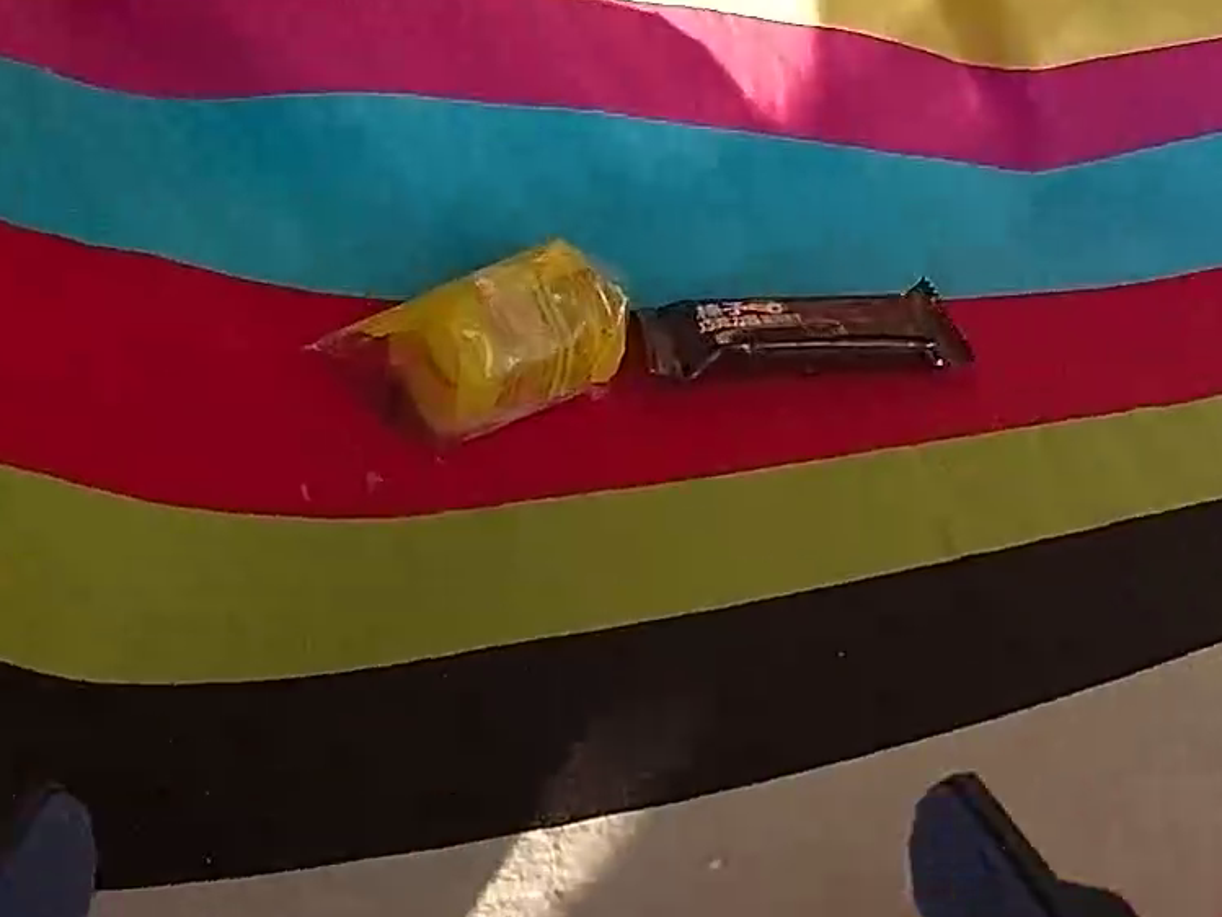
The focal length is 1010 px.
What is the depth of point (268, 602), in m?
0.218
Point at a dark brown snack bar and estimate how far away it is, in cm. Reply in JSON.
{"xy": [694, 338], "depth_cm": 27.3}
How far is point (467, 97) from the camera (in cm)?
28.2
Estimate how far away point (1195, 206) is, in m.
0.332
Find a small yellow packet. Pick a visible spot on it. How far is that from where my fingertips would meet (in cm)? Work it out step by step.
Where the fingertips would meet: pixel (502, 772), depth: about 13.1 cm
Small yellow packet: pixel (513, 338), depth: about 23.4 cm
Ahead = object depth - fingertip depth = 23.4 - 13.1 = 10.3 cm
Right of the fingertips: about 0.2 cm
Down from the fingertips: about -7.5 cm
Distance = sqrt(ahead^2 + right^2 + down^2) = sqrt(10.3^2 + 0.2^2 + (-7.5)^2) = 12.7 cm
